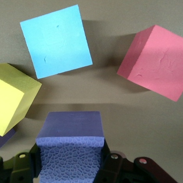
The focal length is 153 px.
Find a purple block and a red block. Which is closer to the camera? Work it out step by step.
Purple block: at (71, 143), depth ≈ 12.8 cm
Red block: at (163, 62), depth ≈ 15.3 cm
Comparison: 12.8 < 15.3
Answer: purple block
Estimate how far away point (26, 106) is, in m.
0.208
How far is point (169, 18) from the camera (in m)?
0.198
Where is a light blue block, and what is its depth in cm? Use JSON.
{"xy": [56, 41], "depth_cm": 15.4}
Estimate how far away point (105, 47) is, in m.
0.209
